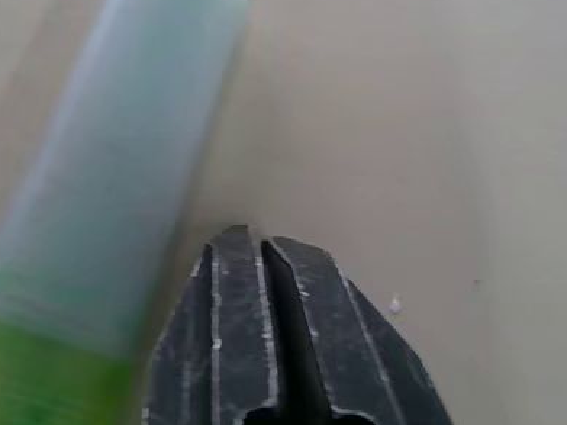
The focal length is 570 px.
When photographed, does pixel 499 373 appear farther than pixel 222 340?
Yes

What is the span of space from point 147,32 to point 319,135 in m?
0.040

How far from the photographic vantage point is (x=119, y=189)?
0.312 feet

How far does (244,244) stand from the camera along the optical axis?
89 millimetres

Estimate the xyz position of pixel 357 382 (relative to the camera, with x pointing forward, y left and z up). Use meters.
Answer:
(0.063, -0.008, -0.018)

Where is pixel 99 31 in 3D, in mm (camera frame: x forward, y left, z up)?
(105, 35, 35)

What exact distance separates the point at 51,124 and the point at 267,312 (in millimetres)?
56

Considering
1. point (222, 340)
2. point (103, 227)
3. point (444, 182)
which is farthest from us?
point (444, 182)

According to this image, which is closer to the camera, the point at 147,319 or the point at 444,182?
the point at 147,319

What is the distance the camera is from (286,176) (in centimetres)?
11.2

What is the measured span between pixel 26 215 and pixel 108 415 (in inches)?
1.36

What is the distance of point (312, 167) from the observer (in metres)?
0.115

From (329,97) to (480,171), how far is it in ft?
0.121

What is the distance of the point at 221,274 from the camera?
79mm

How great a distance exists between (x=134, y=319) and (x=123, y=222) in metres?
0.016

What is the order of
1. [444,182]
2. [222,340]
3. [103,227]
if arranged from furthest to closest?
[444,182], [103,227], [222,340]

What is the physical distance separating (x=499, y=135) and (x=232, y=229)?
0.070 m

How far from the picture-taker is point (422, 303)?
11.4 centimetres

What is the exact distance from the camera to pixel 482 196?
12.7 cm

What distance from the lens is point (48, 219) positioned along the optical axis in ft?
0.296

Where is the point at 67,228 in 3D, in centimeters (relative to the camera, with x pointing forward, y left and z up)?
(8.9, 3.5, -0.3)

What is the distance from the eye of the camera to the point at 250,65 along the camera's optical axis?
116 mm

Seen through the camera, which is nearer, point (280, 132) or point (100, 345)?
point (100, 345)
